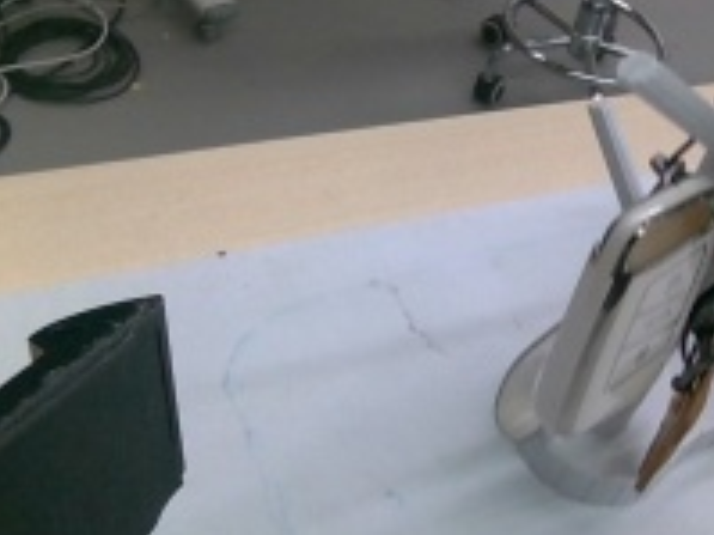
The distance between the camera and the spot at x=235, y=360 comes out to 0.280 m.
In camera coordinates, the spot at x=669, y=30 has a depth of 1.753 m.
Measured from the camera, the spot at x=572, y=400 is 0.184 m away.
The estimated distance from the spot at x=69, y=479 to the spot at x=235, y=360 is 0.209 m.
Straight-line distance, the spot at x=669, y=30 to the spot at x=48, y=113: 1.324 m.
